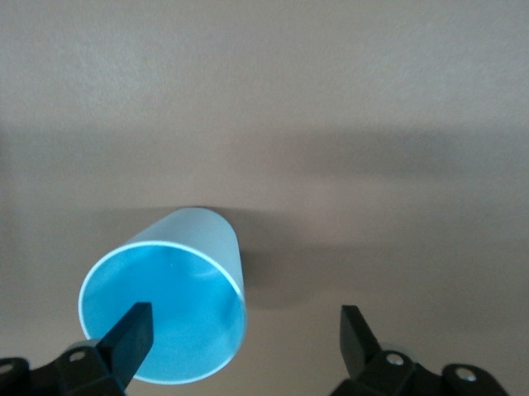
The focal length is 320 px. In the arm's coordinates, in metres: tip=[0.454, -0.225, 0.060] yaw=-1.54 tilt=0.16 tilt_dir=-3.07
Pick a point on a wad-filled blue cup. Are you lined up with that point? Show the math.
Wad-filled blue cup: pixel (180, 266)
Where the gripper would land: (246, 322)
Offset right in the image ≈ -0.051 m
Offset up in the image ≈ 0.001 m
Image right, in the arm's axes = (cos(yaw), sin(yaw)) = (cos(-1.54), sin(-1.54)) = (0.031, -1.000)
Image up, in the arm's axes = (-sin(yaw), cos(yaw)) = (1.000, 0.031)
Move = offset right × image right + offset up × image up = -0.051 × (0.031, -1.000) + 0.001 × (1.000, 0.031) = (-0.001, 0.051) m
Target = tip + move = (0.454, -0.225) + (-0.001, 0.051) = (0.453, -0.174) m
Length of the move = √((-0.001)² + 0.051²) = 0.051 m
Lined up (within 0.02 m)? 0.051 ≥ 0.02, so no
